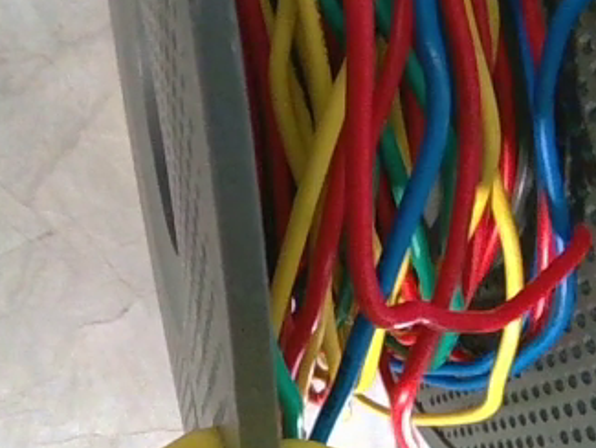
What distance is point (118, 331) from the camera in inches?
13.00

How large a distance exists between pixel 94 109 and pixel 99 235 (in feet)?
0.186

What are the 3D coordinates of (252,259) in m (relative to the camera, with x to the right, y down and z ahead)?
(-0.004, 0.003, 0.061)

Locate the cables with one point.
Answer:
(417, 133)

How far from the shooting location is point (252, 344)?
6.2cm

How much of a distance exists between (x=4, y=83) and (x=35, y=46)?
0.85 inches

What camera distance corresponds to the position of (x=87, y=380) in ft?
1.048

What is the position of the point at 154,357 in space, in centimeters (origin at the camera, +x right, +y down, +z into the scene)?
(-6.9, 6.4, 34.7)

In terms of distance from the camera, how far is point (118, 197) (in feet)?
1.072

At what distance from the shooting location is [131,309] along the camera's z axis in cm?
33.5

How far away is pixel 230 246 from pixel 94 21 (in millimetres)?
281

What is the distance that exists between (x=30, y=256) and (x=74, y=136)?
55 mm

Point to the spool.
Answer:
(206, 133)

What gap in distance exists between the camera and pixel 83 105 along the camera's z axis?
0.310 meters

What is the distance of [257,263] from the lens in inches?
2.39

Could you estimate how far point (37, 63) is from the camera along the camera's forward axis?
0.962ft
